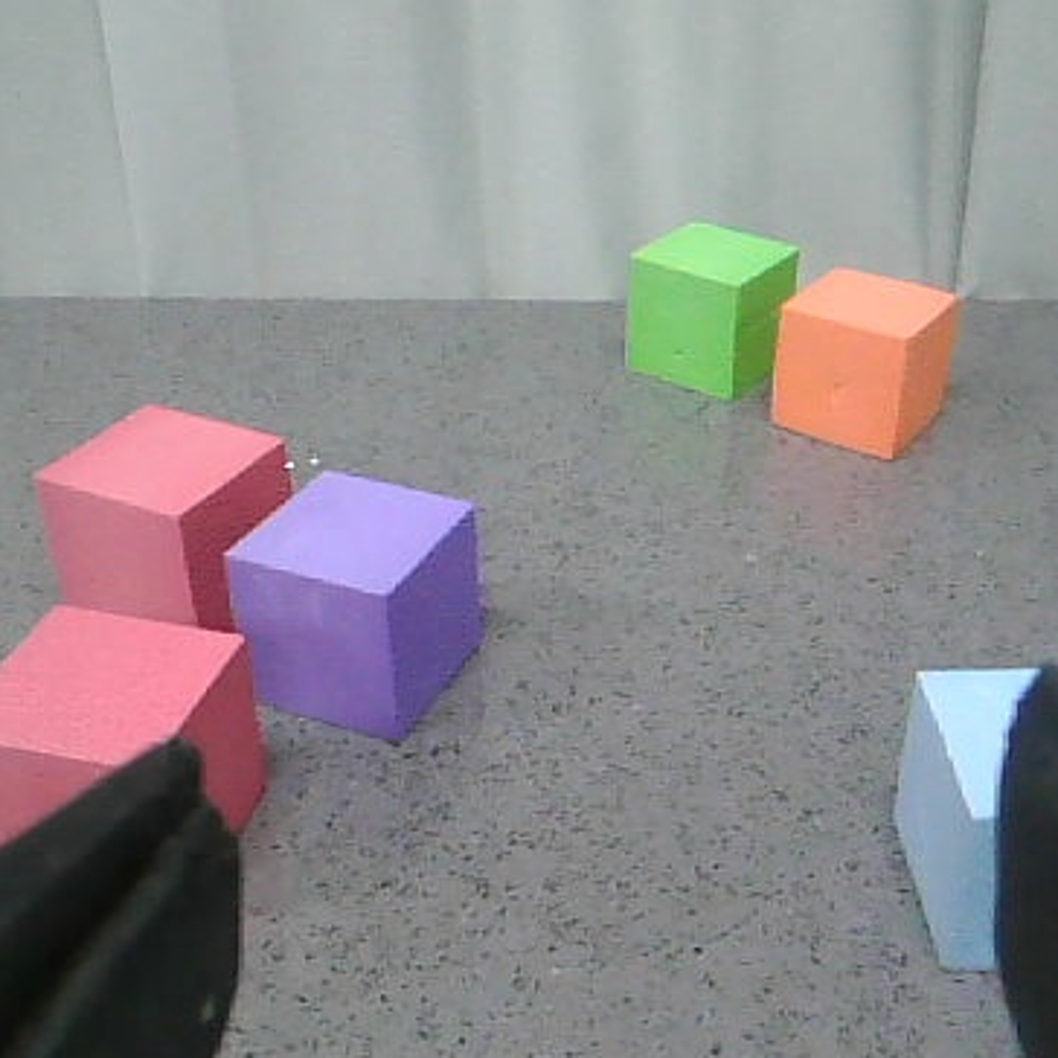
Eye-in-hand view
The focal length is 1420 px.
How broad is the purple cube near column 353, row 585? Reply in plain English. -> Side to side, the width of the purple cube near column 353, row 585 is about 93 millimetres.
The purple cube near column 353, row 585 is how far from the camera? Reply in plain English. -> Relative to the camera, the purple cube near column 353, row 585 sits at a depth of 443 millimetres.
